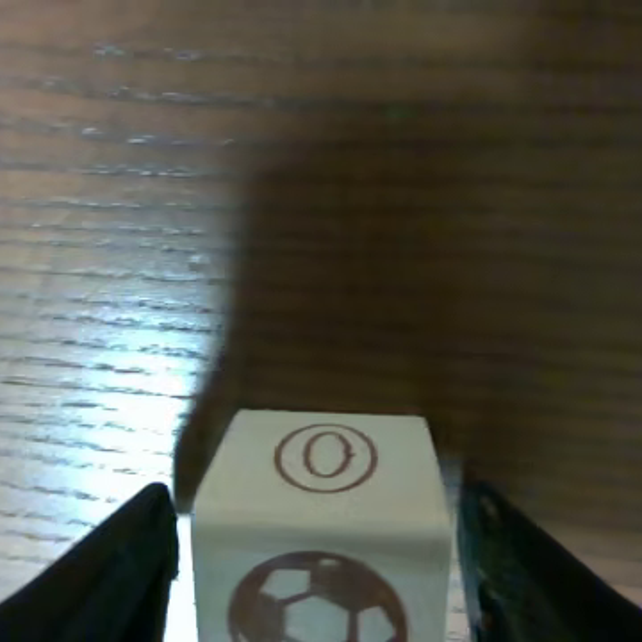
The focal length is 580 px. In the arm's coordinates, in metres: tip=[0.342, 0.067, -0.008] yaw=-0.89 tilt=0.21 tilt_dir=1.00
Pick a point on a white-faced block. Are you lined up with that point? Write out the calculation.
White-faced block: pixel (314, 525)
Going straight down, the gripper lands at: (303, 531)
Offset right in the picture ≈ 0.003 m
Offset up in the picture ≈ 0.016 m
Picture right, in the arm's axes = (cos(yaw), sin(yaw)) = (cos(-0.89), sin(-0.89)) = (0.629, -0.777)
Picture up, in the arm's axes = (-sin(yaw), cos(yaw)) = (0.777, 0.629)
Move = offset right × picture right + offset up × picture up = 0.003 × (0.629, -0.777) + 0.016 × (0.777, 0.629) = (0.014, 0.008) m
Goal = tip + move = (0.342, 0.067) + (0.014, 0.008) = (0.356, 0.075) m
Length of the move = √(0.014² + 0.008²) = 0.016 m
Lined up (within 0.02 m)? 0.016 < 0.02, so yes
